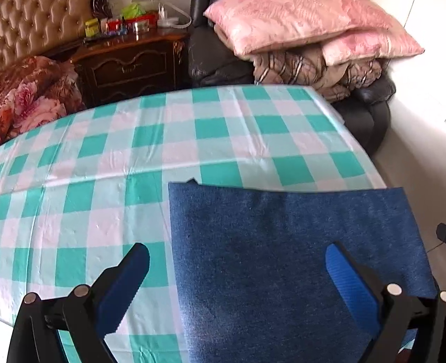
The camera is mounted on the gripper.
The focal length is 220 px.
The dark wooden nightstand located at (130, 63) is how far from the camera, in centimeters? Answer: Roughly 82.6 centimeters from the viewpoint.
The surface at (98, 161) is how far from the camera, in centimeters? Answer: Roughly 32.3 centimeters from the viewpoint.
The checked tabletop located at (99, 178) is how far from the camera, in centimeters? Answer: Roughly 30.3 centimeters from the viewpoint.
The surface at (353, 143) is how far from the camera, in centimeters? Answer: Roughly 36.9 centimeters from the viewpoint.
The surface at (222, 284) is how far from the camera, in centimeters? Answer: Roughly 19.0 centimeters from the viewpoint.
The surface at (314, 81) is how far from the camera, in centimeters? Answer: Roughly 65.5 centimeters from the viewpoint.
